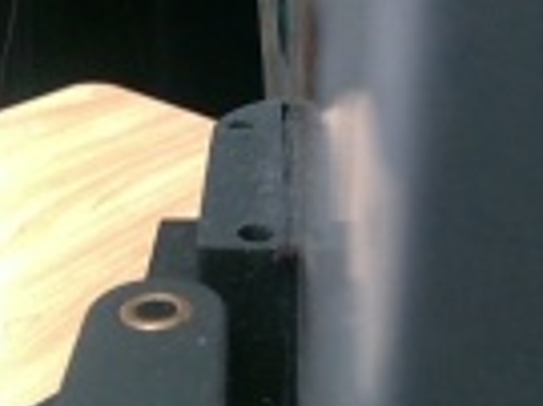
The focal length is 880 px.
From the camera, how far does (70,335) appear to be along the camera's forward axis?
1.229ft

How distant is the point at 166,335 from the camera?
8.1 centimetres

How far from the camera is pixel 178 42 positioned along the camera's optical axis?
1.66 meters

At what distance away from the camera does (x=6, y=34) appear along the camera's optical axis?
148.1cm

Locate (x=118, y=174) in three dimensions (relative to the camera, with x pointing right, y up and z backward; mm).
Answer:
(-89, 17, -509)

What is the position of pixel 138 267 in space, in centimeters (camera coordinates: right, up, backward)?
(-6.4, -3.0, -42.7)

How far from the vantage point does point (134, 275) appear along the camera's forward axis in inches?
16.53

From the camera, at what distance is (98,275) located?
0.42m

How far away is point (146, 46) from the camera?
1.72 meters

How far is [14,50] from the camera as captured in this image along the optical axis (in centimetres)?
148.5

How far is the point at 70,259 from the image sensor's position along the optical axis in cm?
42.6
